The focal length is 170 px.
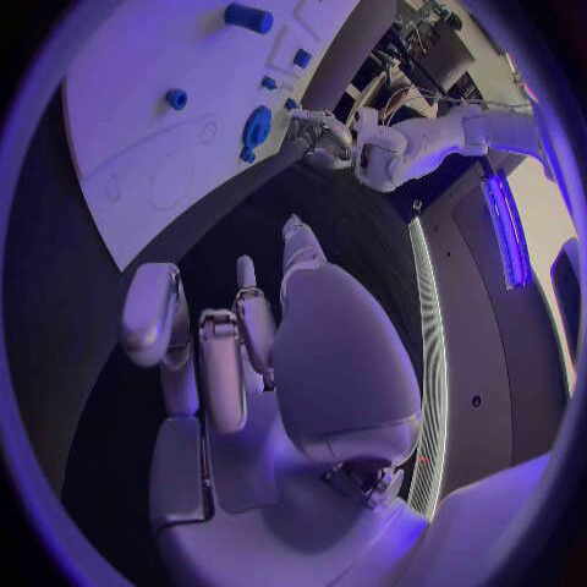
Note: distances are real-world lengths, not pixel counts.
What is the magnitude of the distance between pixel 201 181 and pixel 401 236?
94.23 inches

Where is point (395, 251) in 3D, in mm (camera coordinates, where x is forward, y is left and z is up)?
(1592, -1190, 369)

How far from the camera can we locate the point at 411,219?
7.107 feet

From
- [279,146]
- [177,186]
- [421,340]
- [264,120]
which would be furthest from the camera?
[421,340]

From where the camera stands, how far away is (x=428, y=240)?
181.0 cm

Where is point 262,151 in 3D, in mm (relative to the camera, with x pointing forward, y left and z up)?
(291, 54, 234)

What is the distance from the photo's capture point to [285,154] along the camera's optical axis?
43.5 cm

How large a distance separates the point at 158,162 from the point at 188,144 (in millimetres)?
39

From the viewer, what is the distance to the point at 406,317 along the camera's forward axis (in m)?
1.255

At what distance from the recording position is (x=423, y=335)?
1.256m

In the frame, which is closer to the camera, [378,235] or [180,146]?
[180,146]

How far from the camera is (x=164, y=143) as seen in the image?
102 millimetres

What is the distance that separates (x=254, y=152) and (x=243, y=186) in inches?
3.31

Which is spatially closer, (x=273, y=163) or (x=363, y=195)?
(x=273, y=163)

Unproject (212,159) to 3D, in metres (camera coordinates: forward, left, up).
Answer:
(0.181, 0.102, 0.143)

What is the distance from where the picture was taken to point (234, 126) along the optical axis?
173mm

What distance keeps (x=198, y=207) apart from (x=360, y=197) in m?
1.875

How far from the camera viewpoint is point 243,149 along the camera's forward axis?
0.226m

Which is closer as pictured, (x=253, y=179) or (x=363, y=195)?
(x=253, y=179)

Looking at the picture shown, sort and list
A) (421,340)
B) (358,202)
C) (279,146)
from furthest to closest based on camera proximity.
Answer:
(358,202)
(421,340)
(279,146)

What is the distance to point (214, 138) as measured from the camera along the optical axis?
6.24 inches

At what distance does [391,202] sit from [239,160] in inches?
106.71

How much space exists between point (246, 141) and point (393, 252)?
1.801 m
